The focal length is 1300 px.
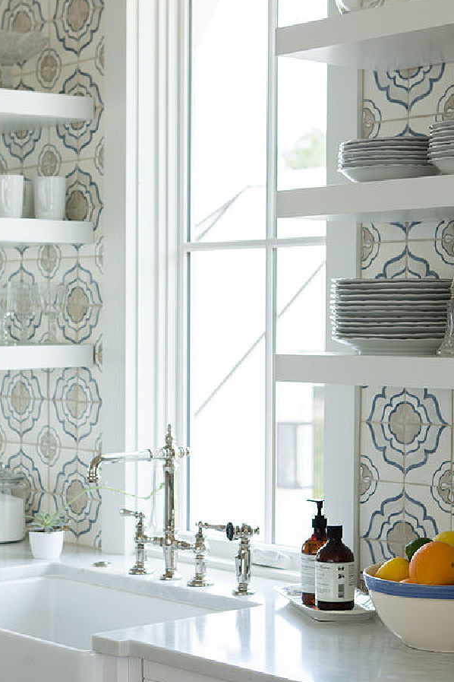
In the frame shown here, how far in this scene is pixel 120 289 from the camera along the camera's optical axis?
336cm

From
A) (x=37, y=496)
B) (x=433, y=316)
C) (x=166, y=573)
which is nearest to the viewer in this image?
(x=433, y=316)

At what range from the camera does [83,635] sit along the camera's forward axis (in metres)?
3.16

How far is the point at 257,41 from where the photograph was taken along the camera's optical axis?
325 centimetres

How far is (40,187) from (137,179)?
10.7 inches

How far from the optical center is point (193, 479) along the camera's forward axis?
340cm

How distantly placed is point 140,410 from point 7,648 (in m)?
0.94

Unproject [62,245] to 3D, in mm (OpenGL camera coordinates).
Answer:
(-448, 261, -3532)

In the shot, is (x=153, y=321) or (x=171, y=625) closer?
(x=171, y=625)

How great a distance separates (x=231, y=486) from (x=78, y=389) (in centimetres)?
52

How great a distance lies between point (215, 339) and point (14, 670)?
1.11 meters

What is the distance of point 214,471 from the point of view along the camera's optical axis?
11.0ft

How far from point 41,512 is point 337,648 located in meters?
1.37

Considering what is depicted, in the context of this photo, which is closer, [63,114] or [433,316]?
[433,316]

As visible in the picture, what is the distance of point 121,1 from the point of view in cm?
334

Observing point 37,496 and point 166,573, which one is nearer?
point 166,573

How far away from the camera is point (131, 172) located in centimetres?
337

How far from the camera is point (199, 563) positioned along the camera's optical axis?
299cm

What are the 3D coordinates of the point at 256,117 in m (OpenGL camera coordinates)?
(0.07, 0.56, -3.26)

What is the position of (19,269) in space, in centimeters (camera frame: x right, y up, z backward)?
(-59, 20, -368)

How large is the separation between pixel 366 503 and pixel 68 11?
1.61 meters

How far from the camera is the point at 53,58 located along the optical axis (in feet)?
11.7

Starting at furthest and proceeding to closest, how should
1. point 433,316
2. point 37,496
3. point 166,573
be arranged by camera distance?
point 37,496, point 166,573, point 433,316
